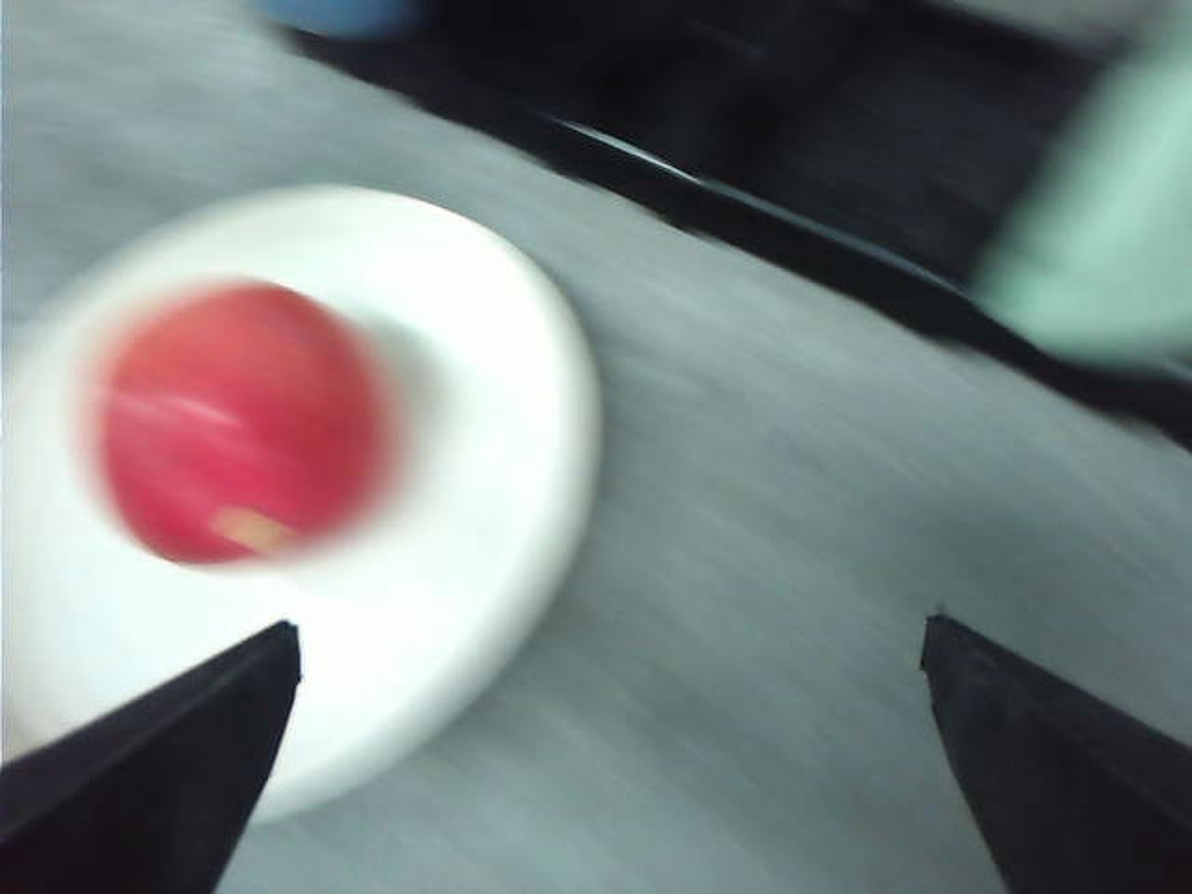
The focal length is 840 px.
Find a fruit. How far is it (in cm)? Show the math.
Position in the image: (246, 427)
Opposite edges: (225, 284), (260, 554)
Size in the image = sqrt((260 - 225)^2 + (554 - 284)^2) = 272 px
True size: about 6.9 cm
Depth = focal length * true size / size in the image = 840 * 6.9 / 272 = 21.3 cm
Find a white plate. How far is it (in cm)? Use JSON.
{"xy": [412, 609], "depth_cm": 24.1}
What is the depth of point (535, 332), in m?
0.253
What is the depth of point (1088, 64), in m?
0.270
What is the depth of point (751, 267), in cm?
27.4
